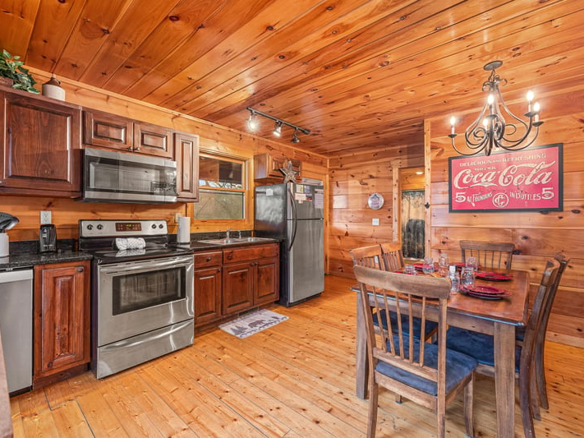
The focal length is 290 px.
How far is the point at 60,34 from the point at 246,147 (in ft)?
8.11

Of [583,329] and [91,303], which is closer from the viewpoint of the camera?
[91,303]

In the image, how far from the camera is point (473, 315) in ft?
4.69

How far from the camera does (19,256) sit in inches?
86.6

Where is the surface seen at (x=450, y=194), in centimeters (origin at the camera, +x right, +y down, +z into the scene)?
(189, -29, 344)

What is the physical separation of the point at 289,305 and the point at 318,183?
2.59 metres

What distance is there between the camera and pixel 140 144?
2805 millimetres

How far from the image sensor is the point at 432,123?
3614mm

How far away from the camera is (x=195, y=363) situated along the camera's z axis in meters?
2.45

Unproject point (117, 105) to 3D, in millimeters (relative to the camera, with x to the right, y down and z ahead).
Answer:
(-1798, -1171, 2995)

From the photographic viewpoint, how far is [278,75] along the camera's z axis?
2580 millimetres

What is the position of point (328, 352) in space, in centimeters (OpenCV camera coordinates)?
(33, 122, 263)

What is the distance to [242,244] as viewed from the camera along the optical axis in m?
3.38

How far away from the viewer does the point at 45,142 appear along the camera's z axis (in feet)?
7.44

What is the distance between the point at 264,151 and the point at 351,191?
195 centimetres

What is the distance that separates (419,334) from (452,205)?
2042 mm

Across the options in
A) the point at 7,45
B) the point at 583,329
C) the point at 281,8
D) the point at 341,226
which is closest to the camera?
the point at 281,8

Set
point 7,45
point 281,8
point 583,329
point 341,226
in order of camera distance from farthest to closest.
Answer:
point 341,226, point 583,329, point 7,45, point 281,8

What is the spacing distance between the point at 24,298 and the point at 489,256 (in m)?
4.15

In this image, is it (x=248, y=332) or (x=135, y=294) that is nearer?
(x=135, y=294)

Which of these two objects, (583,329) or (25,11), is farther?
(583,329)

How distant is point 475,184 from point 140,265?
3.51 meters

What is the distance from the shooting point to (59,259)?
2095 mm
